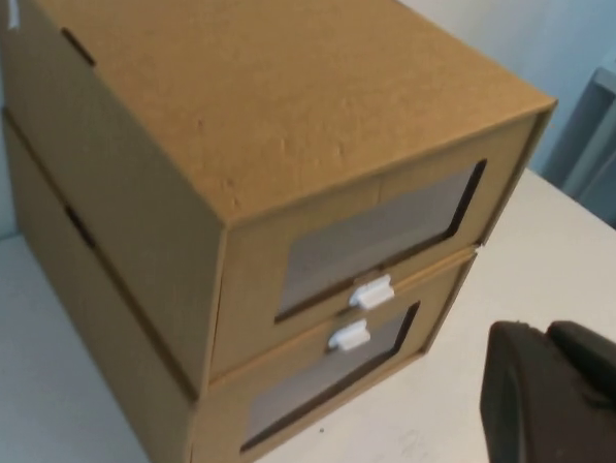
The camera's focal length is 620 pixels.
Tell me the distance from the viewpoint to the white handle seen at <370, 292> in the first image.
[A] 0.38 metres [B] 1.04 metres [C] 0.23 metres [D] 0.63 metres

[A] 0.38 metres

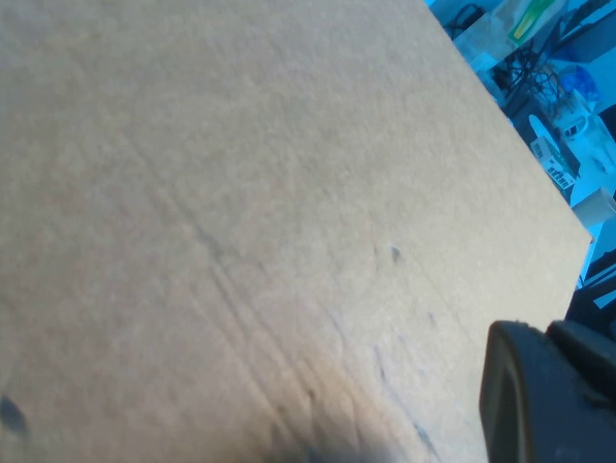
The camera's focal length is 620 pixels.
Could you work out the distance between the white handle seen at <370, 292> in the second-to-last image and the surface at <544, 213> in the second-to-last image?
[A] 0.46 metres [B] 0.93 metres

[A] 0.46 metres

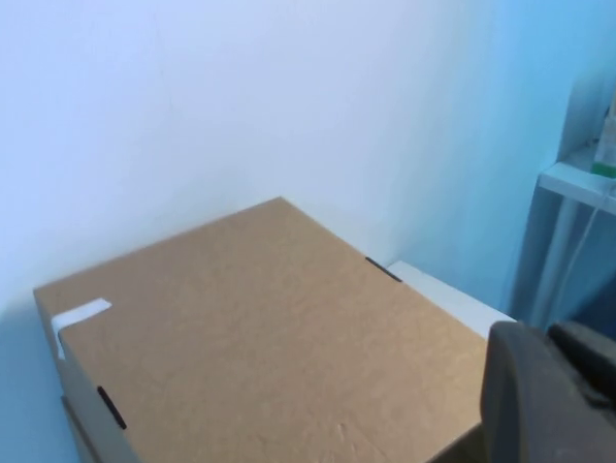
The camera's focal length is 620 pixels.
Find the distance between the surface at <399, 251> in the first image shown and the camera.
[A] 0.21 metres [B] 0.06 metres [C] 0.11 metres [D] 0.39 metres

[D] 0.39 metres

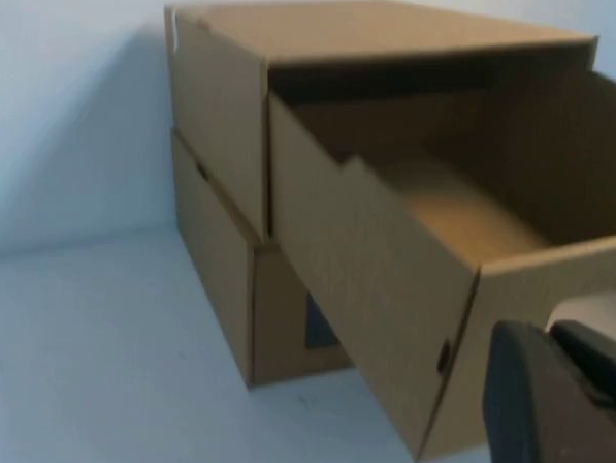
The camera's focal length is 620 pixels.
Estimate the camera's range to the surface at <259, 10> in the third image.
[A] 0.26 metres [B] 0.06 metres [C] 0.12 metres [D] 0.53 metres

[D] 0.53 metres

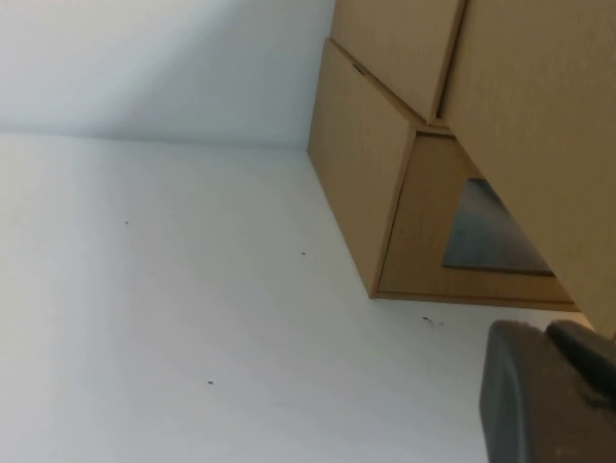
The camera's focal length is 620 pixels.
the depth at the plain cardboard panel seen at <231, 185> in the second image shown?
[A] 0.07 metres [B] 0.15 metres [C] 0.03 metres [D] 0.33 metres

[B] 0.15 metres

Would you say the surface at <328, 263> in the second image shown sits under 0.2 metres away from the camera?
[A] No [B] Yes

[B] Yes

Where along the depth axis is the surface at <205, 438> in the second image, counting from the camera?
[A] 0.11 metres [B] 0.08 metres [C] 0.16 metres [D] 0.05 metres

[A] 0.11 metres

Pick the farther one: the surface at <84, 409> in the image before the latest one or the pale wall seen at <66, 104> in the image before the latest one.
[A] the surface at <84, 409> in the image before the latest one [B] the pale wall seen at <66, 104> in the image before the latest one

[B] the pale wall seen at <66, 104> in the image before the latest one

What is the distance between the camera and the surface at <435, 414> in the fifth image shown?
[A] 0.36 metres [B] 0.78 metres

[A] 0.36 metres

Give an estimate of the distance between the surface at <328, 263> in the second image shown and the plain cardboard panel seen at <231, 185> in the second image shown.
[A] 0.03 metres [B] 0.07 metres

[A] 0.03 metres

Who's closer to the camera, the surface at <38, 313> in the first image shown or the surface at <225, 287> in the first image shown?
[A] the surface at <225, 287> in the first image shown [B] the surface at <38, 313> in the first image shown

[A] the surface at <225, 287> in the first image shown

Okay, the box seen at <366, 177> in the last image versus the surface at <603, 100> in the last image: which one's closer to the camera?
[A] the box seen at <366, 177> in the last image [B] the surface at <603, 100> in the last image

[B] the surface at <603, 100> in the last image

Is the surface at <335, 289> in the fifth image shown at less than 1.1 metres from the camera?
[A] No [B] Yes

[B] Yes

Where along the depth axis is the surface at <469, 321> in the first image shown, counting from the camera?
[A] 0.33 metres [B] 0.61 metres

[B] 0.61 metres

